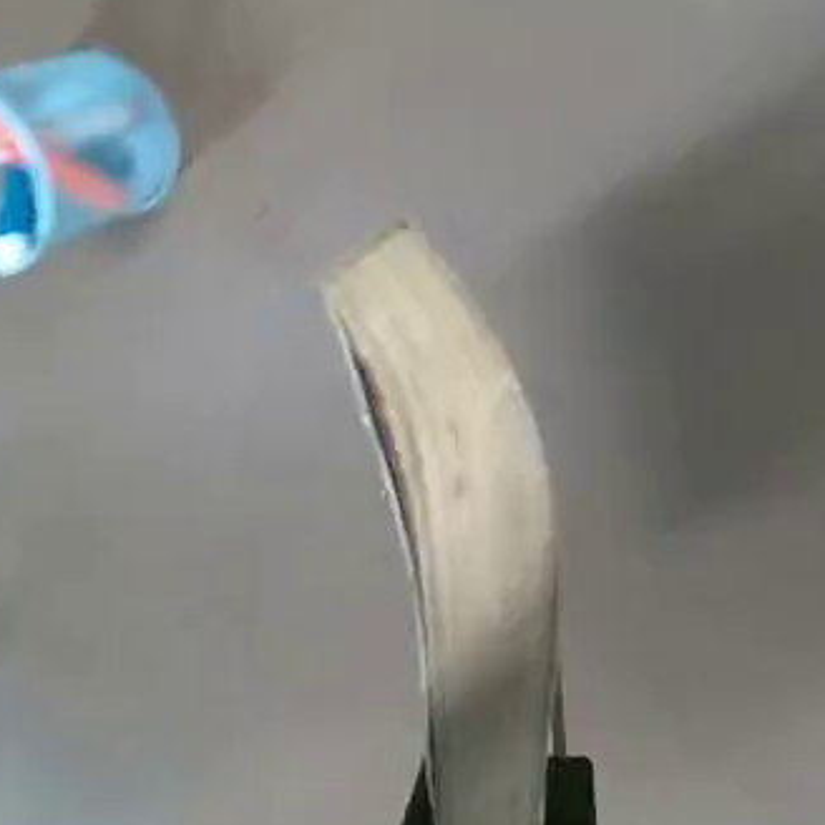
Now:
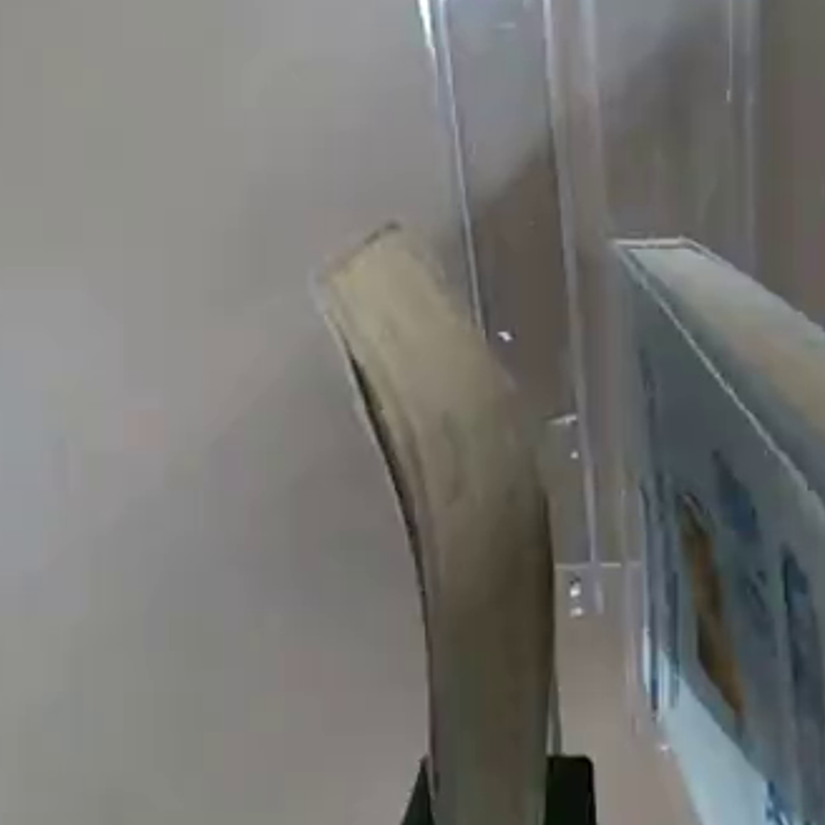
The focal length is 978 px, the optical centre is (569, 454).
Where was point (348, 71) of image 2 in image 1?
out of view
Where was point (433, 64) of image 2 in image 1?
out of view
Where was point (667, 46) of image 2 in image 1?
out of view
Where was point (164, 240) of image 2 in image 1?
out of view
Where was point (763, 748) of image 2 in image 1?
out of view
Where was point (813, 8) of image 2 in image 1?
out of view
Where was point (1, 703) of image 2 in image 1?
hidden
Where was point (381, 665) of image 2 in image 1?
out of view
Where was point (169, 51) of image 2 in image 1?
out of view
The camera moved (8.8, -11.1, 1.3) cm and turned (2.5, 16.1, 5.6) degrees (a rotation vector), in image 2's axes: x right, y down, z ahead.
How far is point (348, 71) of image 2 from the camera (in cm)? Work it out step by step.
Match in image 1: out of view, so can't triangulate
Estimated depth ≈ 34.7 cm
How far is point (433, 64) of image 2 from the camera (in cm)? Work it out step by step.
Match in image 1: out of view, so can't triangulate
Estimated depth ≈ 34.6 cm
